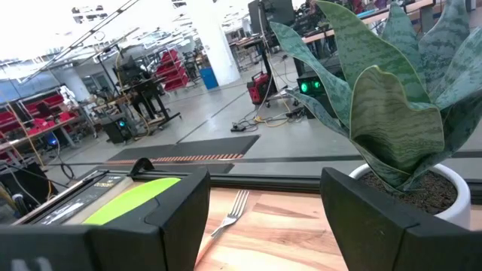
### How far do you have to raise or lower the gripper, in its own frame, to point straight at the fork (metres)? No need to be exact.
down: 0.19

### For alignment with the white plant pot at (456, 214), what lateral step should the arm take (metres)? No need to be exact.
right: 0.15

### How far should the fingers shift up or down, in the wrist frame, to be in line with the white plant pot (metres)? No need to be exact.
down: 0.06

